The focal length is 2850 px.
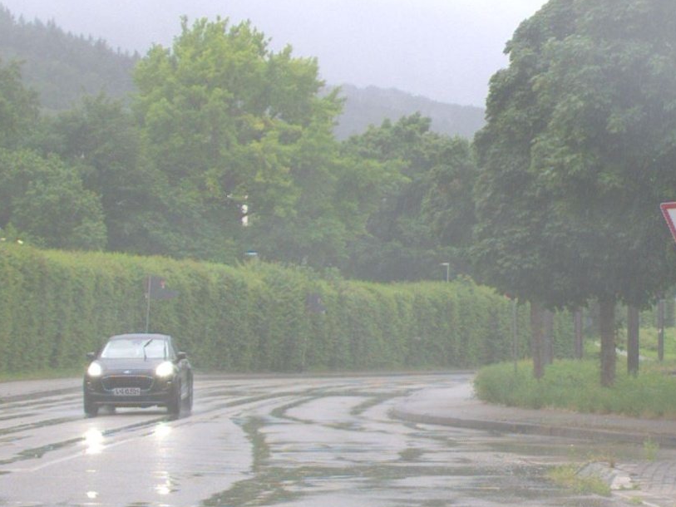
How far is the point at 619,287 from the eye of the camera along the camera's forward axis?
5402cm

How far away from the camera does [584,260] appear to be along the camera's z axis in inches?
2104

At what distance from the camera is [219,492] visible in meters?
25.8

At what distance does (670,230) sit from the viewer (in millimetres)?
43357

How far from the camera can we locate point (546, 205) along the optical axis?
53480mm

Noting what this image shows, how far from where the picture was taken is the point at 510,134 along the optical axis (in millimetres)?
55356

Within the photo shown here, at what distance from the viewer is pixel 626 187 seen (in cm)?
4250

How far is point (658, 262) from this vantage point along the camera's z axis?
53220 millimetres

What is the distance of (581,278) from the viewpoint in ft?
175

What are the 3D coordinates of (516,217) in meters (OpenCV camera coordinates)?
(3.41, -0.69, 54.33)
